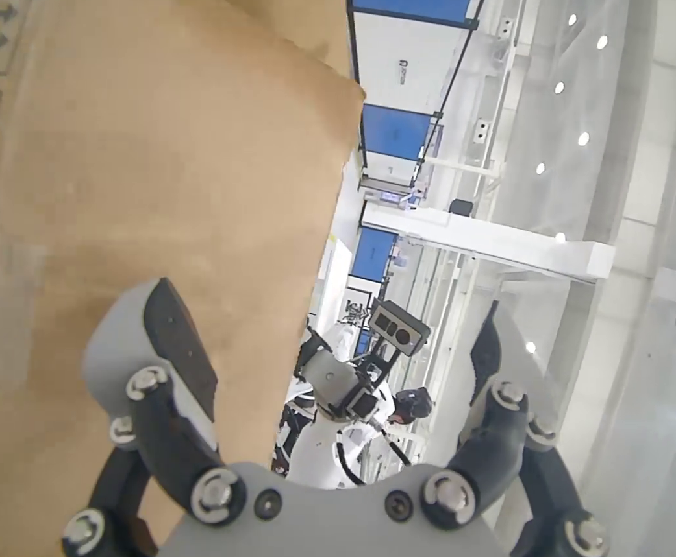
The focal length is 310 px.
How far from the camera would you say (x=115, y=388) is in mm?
76

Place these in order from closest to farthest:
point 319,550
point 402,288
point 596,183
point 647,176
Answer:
1. point 319,550
2. point 647,176
3. point 596,183
4. point 402,288

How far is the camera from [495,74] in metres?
5.395

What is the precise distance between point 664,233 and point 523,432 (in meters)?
5.909

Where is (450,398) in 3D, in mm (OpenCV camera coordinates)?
(2412, 2565, 6544)

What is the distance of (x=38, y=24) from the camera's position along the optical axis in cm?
8.9

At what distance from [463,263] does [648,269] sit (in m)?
3.141

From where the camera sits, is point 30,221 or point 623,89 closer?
point 30,221

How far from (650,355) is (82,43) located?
6000mm

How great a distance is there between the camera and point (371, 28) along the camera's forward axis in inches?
104.48

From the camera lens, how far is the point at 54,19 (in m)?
0.091

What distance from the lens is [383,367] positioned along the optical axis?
358mm

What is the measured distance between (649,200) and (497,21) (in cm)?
375.9

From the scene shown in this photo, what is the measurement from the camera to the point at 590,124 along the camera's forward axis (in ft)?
15.648

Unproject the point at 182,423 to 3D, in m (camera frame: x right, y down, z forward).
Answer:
(-0.036, 0.034, 0.070)

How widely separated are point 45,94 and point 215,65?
7.8 cm

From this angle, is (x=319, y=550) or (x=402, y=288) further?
(x=402, y=288)

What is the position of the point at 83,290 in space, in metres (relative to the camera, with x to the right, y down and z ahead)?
(-0.100, 0.005, 0.117)

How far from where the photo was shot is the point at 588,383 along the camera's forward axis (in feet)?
14.419

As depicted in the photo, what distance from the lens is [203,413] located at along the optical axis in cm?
8.4

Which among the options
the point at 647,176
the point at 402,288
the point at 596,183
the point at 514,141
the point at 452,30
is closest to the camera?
the point at 452,30

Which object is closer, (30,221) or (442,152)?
(30,221)

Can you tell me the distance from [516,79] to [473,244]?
3.103 metres
